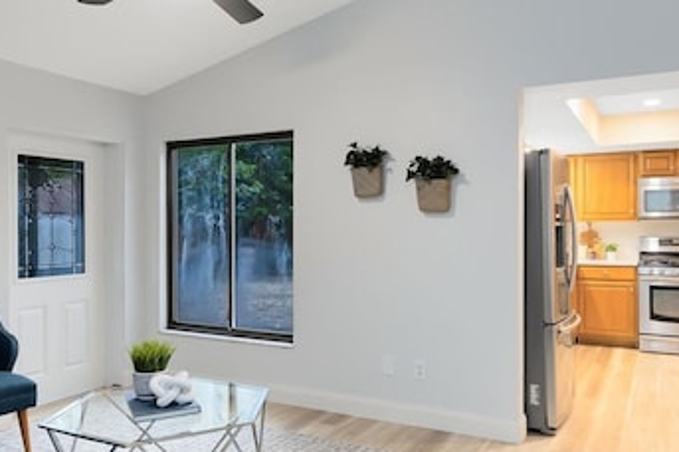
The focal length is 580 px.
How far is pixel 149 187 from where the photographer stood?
5.01 meters

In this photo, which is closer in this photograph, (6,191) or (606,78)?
(606,78)

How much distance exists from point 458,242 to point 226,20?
7.17 feet

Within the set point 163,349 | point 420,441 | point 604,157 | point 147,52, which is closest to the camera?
point 163,349

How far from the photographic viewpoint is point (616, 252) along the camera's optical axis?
6.72m

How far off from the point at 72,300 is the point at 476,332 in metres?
3.18

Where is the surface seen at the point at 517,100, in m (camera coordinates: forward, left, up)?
(3.47, -1.10, 0.77)

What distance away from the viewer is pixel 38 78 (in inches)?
165

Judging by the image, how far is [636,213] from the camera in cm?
630

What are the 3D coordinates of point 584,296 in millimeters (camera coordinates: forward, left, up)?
(6344, -2778, -794)

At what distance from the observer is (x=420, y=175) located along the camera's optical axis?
3685 millimetres

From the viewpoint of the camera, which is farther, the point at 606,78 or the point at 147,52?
the point at 147,52

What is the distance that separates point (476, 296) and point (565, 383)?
35.1 inches

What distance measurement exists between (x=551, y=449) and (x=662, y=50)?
2344 mm

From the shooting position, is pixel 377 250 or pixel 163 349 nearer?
pixel 163 349

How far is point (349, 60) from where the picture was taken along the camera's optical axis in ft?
13.4

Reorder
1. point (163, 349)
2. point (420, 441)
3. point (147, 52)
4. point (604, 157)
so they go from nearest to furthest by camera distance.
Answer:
point (163, 349)
point (420, 441)
point (147, 52)
point (604, 157)

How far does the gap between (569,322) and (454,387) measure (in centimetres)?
91

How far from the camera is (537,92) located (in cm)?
355

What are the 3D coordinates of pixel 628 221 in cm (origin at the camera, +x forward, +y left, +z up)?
(655, -338, 5)

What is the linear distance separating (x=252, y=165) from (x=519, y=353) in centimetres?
255

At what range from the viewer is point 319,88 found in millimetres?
4206

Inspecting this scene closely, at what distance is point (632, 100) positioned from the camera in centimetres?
500
